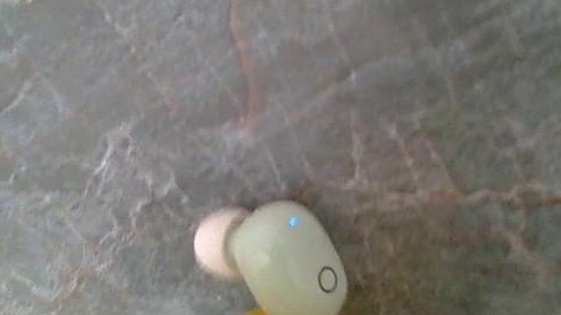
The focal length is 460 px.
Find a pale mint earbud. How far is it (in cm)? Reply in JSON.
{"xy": [276, 247], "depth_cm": 7.4}
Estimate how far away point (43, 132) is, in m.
0.098
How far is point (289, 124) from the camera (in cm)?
7.6
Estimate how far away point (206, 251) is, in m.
0.088
